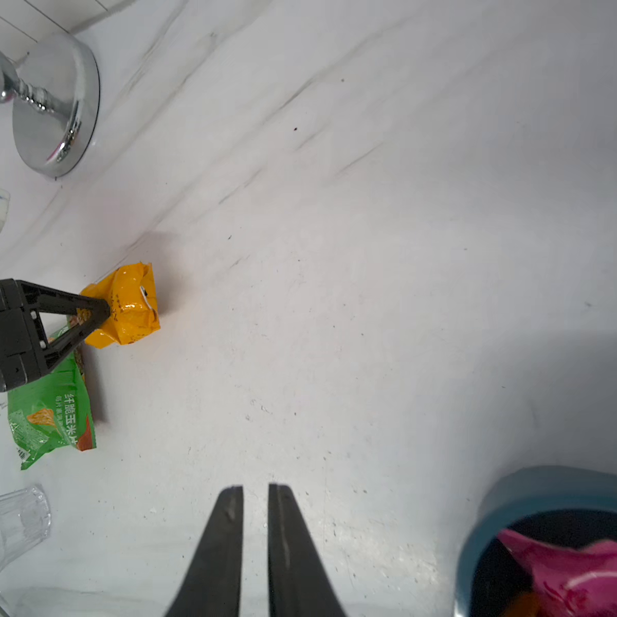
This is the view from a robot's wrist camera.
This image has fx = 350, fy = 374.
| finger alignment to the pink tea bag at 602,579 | 13.9 cm to the right and 6.7 cm down |
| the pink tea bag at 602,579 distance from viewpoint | 14.0 cm |
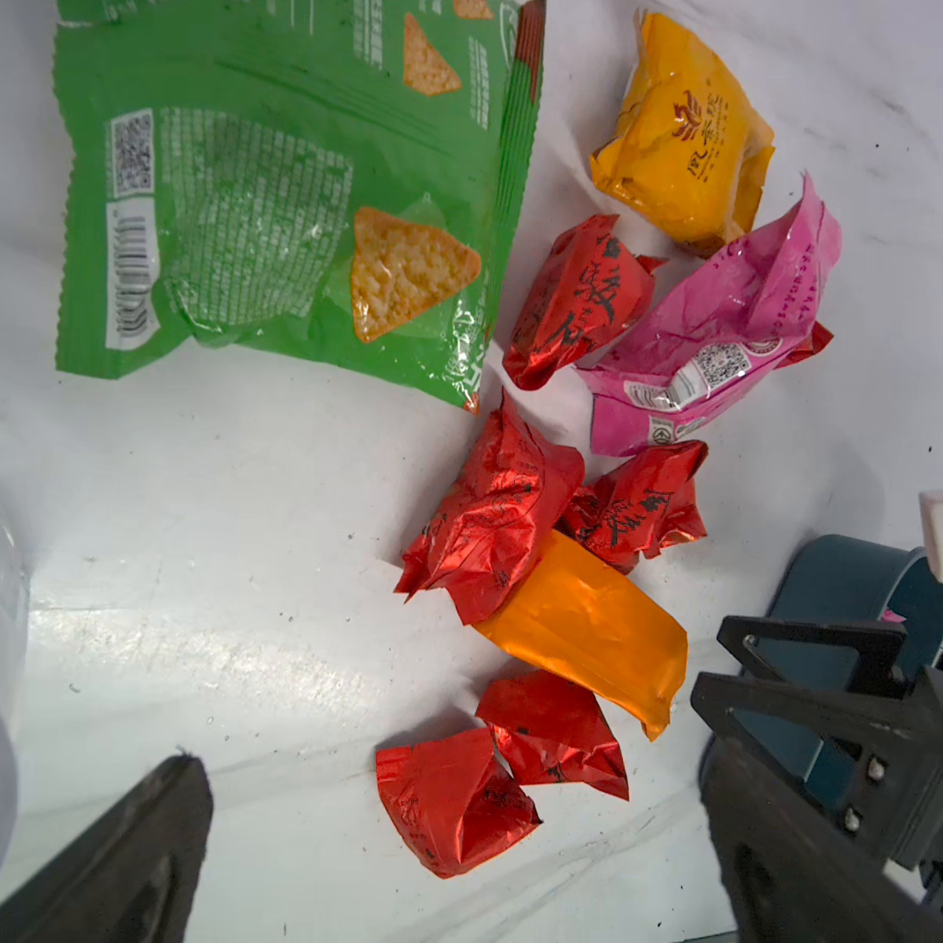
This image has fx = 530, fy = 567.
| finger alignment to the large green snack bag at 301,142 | 3.0 cm to the left and 9.6 cm up |
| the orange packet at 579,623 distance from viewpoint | 23.5 cm |
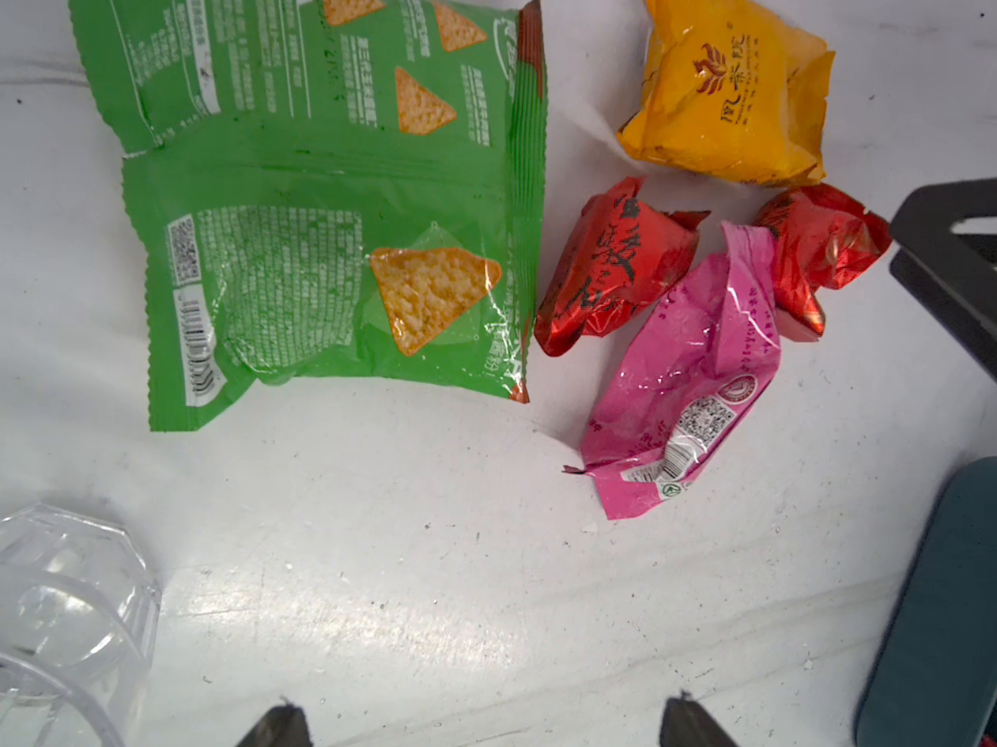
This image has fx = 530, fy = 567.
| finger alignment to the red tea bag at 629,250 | 6.0 cm to the right and 5.3 cm up |
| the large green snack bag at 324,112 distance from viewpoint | 14.3 cm |
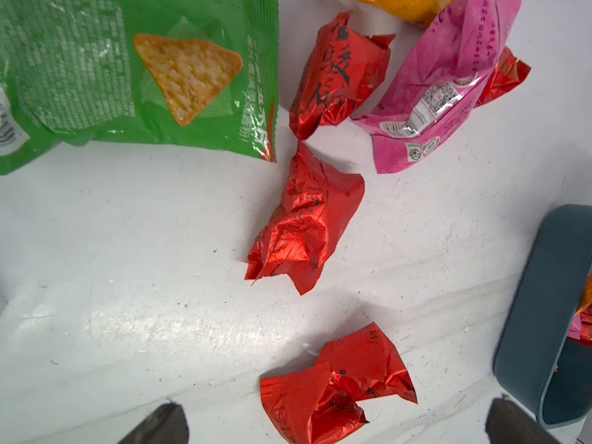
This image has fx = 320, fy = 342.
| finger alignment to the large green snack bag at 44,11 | 9.6 cm to the left and 10.1 cm up |
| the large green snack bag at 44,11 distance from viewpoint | 11.2 cm |
